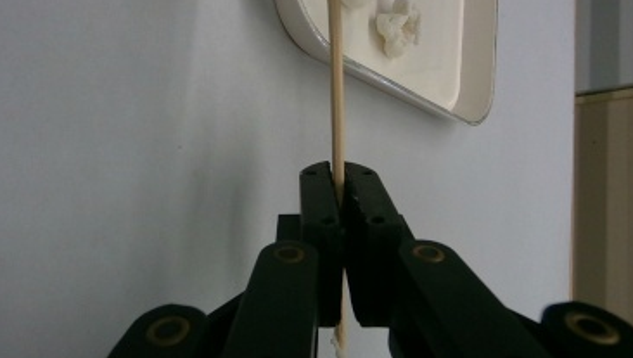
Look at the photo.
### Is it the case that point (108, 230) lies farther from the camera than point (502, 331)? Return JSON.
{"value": true}

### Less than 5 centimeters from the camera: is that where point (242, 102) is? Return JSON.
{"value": false}

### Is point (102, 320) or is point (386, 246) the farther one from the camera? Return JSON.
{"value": "point (102, 320)"}

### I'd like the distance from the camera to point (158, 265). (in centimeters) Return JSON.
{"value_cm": 10.4}

